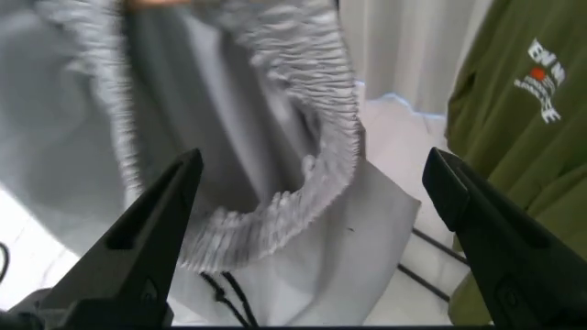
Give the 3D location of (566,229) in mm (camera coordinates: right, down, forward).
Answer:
(304, 74, 322)

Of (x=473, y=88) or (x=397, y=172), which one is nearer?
(x=473, y=88)

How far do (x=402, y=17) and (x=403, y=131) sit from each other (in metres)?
0.476

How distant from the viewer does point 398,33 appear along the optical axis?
3.991 ft

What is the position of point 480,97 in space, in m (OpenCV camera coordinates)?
(0.355, -0.125, 0.553)

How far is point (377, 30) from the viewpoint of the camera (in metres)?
1.219

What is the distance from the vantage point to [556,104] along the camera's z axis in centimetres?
35.7

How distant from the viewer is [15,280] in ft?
3.916

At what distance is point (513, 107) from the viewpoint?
44.0 cm

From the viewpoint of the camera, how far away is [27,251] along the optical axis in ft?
4.171

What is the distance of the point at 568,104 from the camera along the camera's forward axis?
0.339 meters

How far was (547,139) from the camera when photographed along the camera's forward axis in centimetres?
37.1

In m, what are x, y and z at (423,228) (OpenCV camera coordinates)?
(0.478, 0.238, 1.074)

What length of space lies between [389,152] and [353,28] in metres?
0.578

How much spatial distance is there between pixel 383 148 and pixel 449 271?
0.559 m

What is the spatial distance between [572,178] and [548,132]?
0.074 metres

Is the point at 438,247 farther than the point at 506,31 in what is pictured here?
Yes

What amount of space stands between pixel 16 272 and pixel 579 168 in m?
1.779

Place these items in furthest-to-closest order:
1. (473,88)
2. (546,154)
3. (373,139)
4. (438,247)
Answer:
(373,139), (438,247), (473,88), (546,154)

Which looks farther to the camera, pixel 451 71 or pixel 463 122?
pixel 451 71

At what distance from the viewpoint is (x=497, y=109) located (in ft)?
1.547

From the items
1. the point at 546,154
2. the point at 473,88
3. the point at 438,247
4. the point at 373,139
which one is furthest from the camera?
the point at 373,139

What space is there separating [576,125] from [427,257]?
794 millimetres
